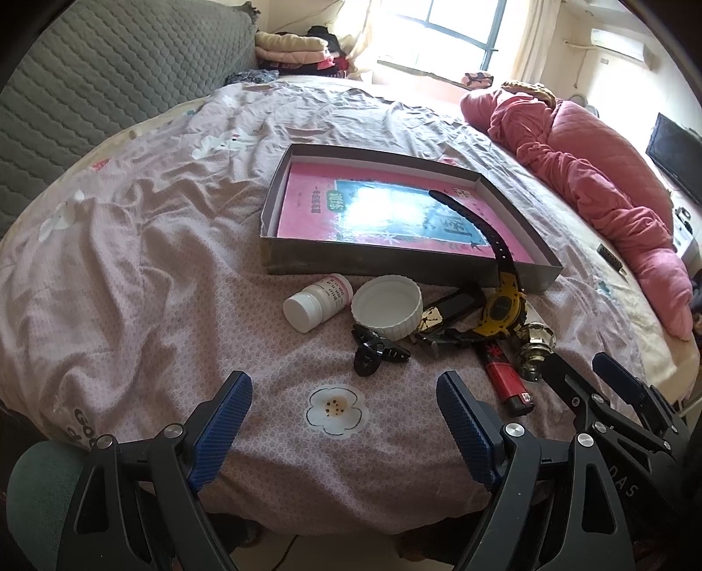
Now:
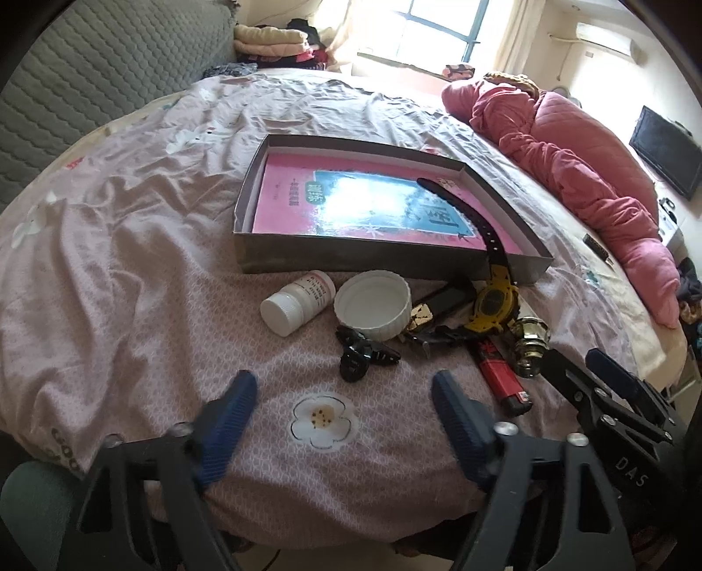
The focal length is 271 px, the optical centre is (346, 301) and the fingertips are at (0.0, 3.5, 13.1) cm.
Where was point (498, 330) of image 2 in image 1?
[505, 335]
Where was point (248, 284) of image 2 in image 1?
[272, 285]
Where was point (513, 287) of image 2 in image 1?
[521, 294]
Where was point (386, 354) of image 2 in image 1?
[397, 352]
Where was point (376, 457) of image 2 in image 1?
[383, 447]
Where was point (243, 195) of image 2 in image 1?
[268, 202]
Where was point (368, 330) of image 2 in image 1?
[381, 329]
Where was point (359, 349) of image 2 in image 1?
[372, 346]
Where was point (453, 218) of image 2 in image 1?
[467, 228]
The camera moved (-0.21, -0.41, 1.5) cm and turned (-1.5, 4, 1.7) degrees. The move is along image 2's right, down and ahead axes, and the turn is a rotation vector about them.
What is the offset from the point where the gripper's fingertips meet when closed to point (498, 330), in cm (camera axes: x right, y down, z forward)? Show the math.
Same point in image 1: (505, 335)
Lens distortion: too large to triangulate
Depth ≈ 18.7 cm
Right of the camera ≈ 11.8 cm
Down from the camera ≈ 2.3 cm
From the fingertips = (right, down, depth) - fingertips = (11.8, 2.3, 18.7) - (0.0, 3.5, 13.1) = (11.8, -1.2, 5.6) cm
Would the fingertips close on that exact spot? no
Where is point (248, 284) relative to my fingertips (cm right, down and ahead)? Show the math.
Same point in image 1: (272, 285)
Lens distortion: small
With the camera's turn undone = (272, 285) rotated by (1.5, -4, -1.7) degrees = (251, 280)
Shift in y = 280 - 284 = -4 px, too small to triangulate
Depth ≈ 17.5 cm
Right of the camera ≈ -6.7 cm
Down from the camera ≈ -1.1 cm
From the fingertips = (right, down, depth) - fingertips = (-6.7, -1.1, 17.5) - (0.0, 3.5, 13.1) = (-6.7, -4.6, 4.4) cm
Would the fingertips close on that exact spot? no
